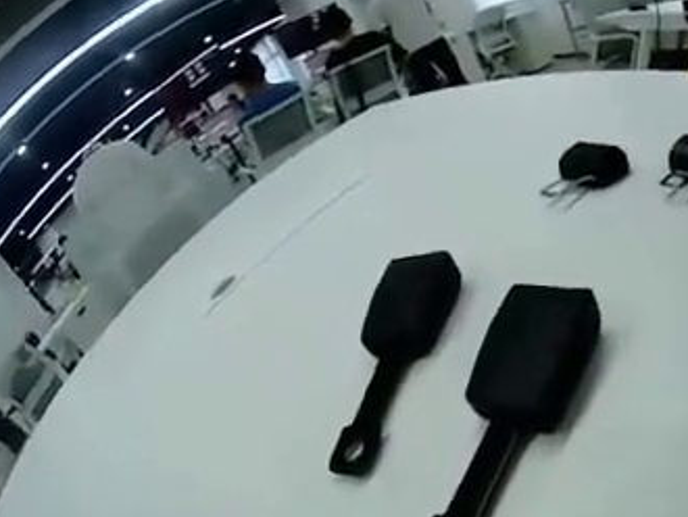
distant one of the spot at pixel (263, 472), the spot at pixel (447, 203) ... the spot at pixel (447, 203)
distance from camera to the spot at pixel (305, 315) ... 37.8 cm
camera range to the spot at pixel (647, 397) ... 15.8 cm
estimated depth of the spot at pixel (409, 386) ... 24.7 cm
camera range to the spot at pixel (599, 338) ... 20.0 cm
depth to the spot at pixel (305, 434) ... 26.1 cm
